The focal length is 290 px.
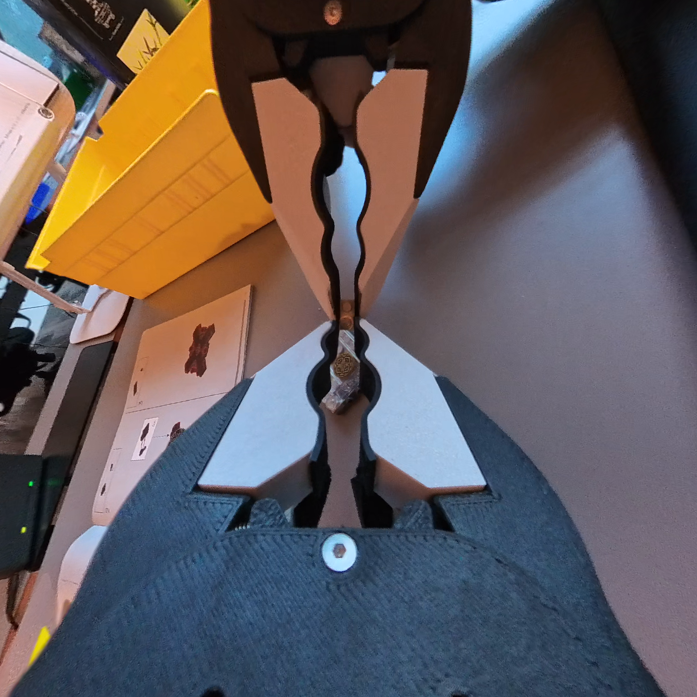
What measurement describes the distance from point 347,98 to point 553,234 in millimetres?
118

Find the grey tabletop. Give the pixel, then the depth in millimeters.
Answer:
[528, 301], 144 millimeters

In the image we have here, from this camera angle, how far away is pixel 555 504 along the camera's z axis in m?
0.06

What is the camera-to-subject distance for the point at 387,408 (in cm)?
8.4

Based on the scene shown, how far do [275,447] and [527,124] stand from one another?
22.7 centimetres

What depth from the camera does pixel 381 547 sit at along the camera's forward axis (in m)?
0.05

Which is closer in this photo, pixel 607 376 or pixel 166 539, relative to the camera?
pixel 166 539

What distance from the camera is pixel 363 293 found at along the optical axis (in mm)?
141

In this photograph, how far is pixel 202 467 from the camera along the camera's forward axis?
2.69 inches

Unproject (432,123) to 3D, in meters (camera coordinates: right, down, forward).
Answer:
(0.031, -0.084, 0.109)

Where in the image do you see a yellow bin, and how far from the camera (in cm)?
(151, 211), 25.0 cm

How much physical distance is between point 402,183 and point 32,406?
3.79 metres

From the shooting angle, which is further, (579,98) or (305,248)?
(579,98)

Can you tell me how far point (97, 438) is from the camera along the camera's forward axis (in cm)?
31.7

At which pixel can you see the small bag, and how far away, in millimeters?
[341, 380], 174 millimeters

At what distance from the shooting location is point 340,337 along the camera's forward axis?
18.9cm

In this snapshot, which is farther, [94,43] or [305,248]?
[94,43]

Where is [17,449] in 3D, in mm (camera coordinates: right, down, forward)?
(-2780, 851, 2454)

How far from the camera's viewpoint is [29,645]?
10.18 inches

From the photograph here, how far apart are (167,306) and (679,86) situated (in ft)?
1.35
